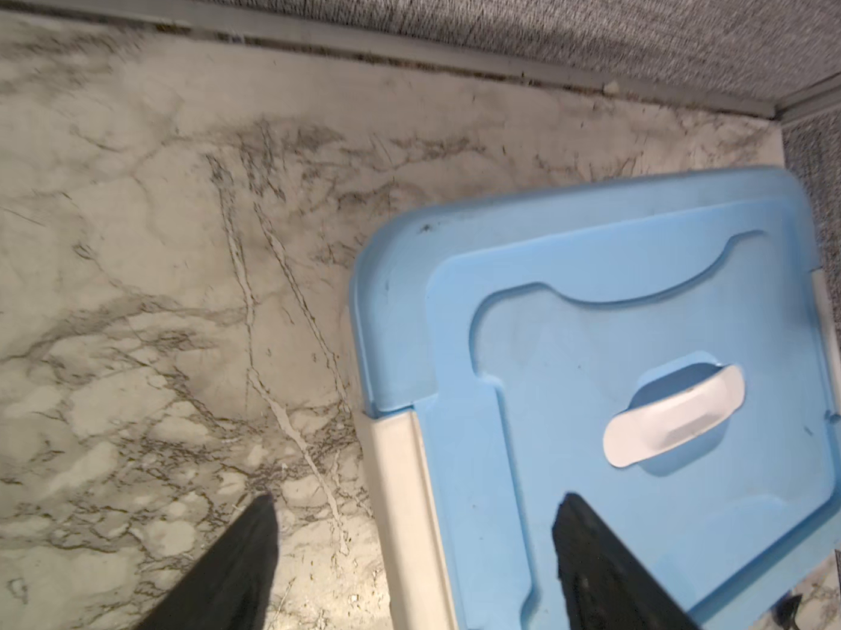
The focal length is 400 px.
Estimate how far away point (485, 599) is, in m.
0.167
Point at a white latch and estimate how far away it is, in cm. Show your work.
Position in the image: (395, 481)
Opposite edges: (378, 530), (436, 519)
Size in the image = sqrt((436 - 378)**2 + (530 - 519)**2) = 59 px
True size ~ 2.3 cm
Distance from the camera = focal length * true size / size in the image = 400 * 2.3 / 59 = 15.6 cm
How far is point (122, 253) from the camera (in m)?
0.277
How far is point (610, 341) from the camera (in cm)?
20.3
